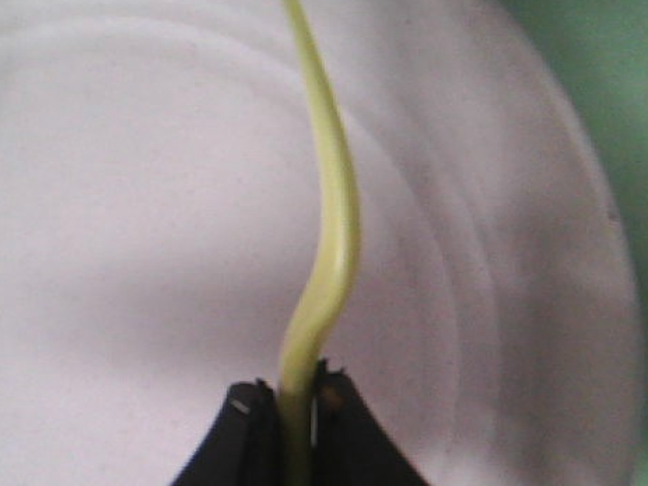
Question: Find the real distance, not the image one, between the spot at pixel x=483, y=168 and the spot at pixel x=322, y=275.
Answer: approximately 0.042 meters

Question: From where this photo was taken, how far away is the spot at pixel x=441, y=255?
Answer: approximately 0.161 meters

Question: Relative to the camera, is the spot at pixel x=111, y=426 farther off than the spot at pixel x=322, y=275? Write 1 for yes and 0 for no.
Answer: 1

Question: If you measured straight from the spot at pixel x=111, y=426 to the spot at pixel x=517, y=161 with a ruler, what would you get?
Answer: approximately 0.113 meters

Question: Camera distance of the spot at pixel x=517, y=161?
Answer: approximately 0.147 meters

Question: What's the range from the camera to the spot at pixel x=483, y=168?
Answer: approximately 0.150 meters

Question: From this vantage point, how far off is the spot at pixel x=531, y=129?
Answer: approximately 0.145 meters

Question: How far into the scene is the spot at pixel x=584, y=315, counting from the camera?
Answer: approximately 0.143 meters

